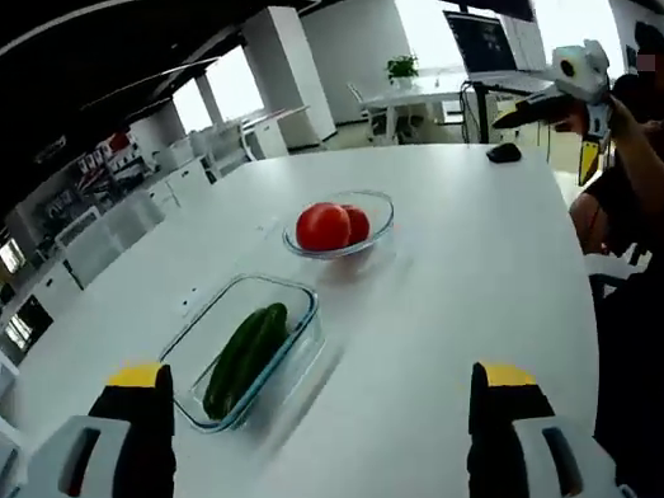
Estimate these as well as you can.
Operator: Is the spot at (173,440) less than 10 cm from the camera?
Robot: No.
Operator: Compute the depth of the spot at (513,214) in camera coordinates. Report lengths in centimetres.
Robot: 37.5
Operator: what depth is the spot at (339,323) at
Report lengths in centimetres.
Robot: 32.0
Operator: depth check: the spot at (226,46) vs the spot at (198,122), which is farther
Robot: spot at (198,122)
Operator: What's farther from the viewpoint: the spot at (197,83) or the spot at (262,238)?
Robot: spot at (197,83)
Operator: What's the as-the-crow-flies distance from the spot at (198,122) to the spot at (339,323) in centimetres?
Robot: 637.5
